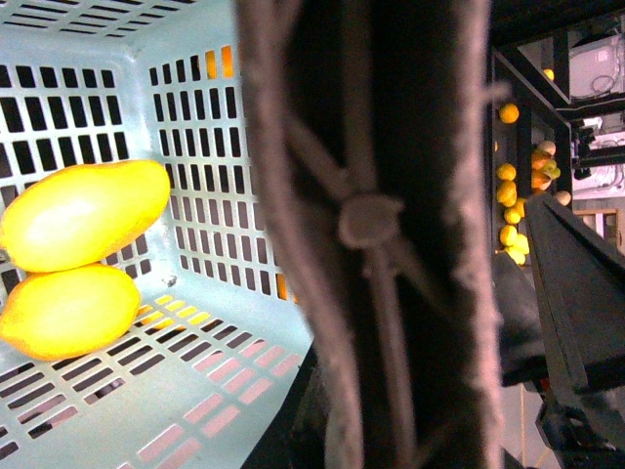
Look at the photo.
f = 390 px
Let me know the depth of the spot at column 104, row 63. (Unit: millimeters)
Answer: 281 millimetres.
Give me the depth of the mango located at column 83, row 213. (Unit: millimeters)
Answer: 234 millimetres.
Give the depth of the spot at column 203, row 445 relative to the camera. (Unit: millimeters)
Answer: 203 millimetres.
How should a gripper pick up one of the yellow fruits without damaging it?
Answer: Close gently around its middle and lift it without squeezing hard enough to bruise it.
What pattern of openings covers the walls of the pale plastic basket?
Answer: Rows of small rectangular slots
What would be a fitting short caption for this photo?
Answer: Gripper above yellow fruit in a basket
